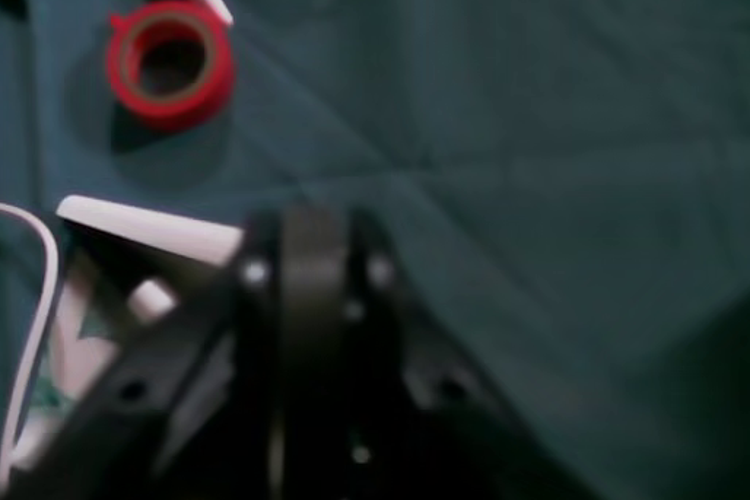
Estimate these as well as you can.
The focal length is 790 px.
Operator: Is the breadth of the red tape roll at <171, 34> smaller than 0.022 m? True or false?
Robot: False
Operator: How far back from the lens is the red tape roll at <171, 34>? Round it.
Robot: 31 cm
